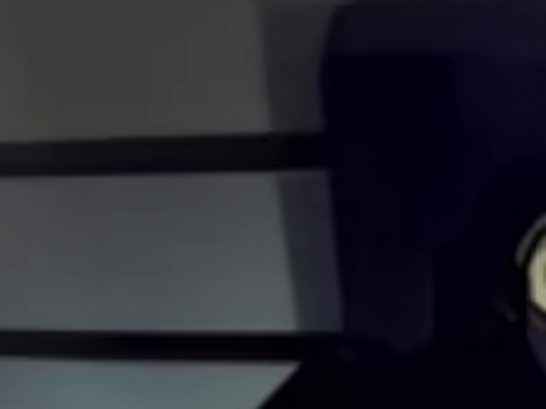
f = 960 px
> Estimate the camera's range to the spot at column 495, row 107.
0.178 m from the camera.
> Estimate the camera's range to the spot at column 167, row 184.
0.202 m from the camera.
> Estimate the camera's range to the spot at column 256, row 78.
0.186 m from the camera.
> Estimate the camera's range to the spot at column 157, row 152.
0.203 m from the camera.
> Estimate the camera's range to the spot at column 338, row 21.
0.167 m from the camera.
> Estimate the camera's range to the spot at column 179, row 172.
0.201 m from the camera.
